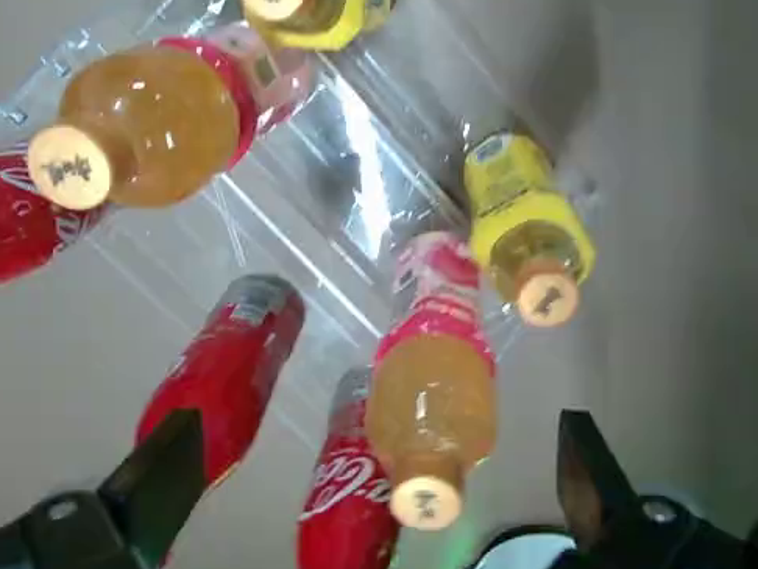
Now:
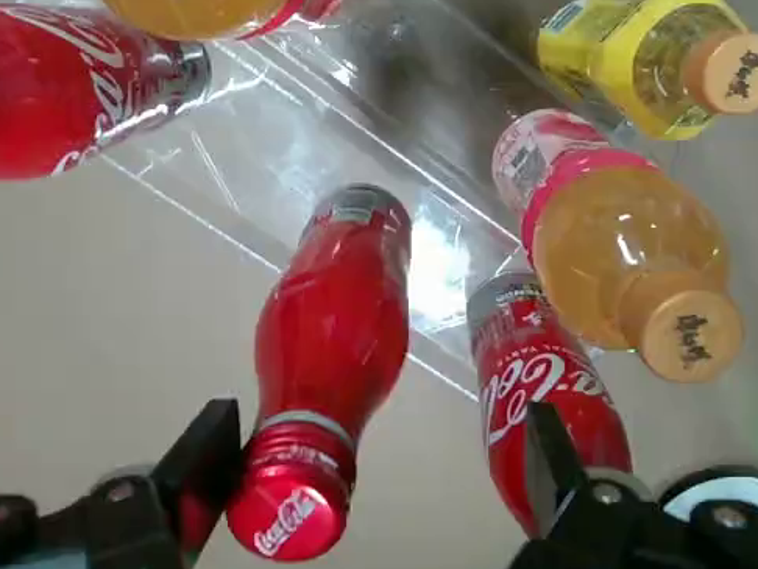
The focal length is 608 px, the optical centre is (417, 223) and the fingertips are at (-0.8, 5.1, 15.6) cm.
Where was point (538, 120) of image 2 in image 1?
[434, 246]
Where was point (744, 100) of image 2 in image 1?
[545, 318]
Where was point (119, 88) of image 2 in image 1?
[78, 221]
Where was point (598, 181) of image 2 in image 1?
[427, 346]
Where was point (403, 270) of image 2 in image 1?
[276, 366]
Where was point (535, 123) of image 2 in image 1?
[430, 248]
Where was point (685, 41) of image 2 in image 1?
[524, 254]
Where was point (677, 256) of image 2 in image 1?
[451, 432]
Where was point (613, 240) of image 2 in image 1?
[417, 401]
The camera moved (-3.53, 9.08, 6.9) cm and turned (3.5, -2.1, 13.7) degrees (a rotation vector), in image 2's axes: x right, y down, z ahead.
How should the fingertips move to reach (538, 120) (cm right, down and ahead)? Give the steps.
Match in image 1: (434, 246)
Lens distortion: small
Without the rotation = (434, 246) rotated by (-3.5, 2.1, -13.7) degrees = (466, 276)
Shift in y = 276 - 120 = 156 px
Pixels from centre = 276 - 223 = 53 px
Depth = (focal length * move down - pixels from centre * move ahead) / shift = (608 * 9.08 - 53 * 6.9) / 156 = (5520.64 - 365.7) / 156 = 5154.94 / 156 = 33.0 cm
Right of the camera = (x - centre x) * depth / focal length = (538 - 417) * 33.0 / 608 = 6.6 cm
Down from the camera = (y - centre y) * depth / focal length = (120 - 223) * 33.0 / 608 = -5.6 cm
From the fingertips = (right, down, depth) - fingertips = (6.6, -5.6, 33.0) - (-0.8, 5.1, 15.6) = (7.4, -10.7, 17.4) cm
Between the fingers? no
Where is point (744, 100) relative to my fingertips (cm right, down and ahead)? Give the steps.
Match in image 1: (545, 318)
Lens distortion: small
Without the rotation = (545, 318) rotated by (-3.5, 2.1, -13.7) degrees = (593, 321)
Shift in y = 321 - 100 = 221 px
Pixels from centre = 321 - 223 = 98 px
Depth = (focal length * move down - pixels from centre * move ahead) / shift = (608 * 9.08 - 98 * 6.9) / 221 = (5520.64 - 676.2) / 221 = 4844.44 / 221 = 21.9 cm
Right of the camera = (x - centre x) * depth / focal length = (744 - 417) * 21.9 / 608 = 11.8 cm
Down from the camera = (y - centre y) * depth / focal length = (100 - 223) * 21.9 / 608 = -4.4 cm
From the fingertips = (right, down, depth) - fingertips = (11.8, -4.4, 21.9) - (-0.8, 5.1, 15.6) = (12.6, -9.5, 6.3) cm
Between the fingers? no
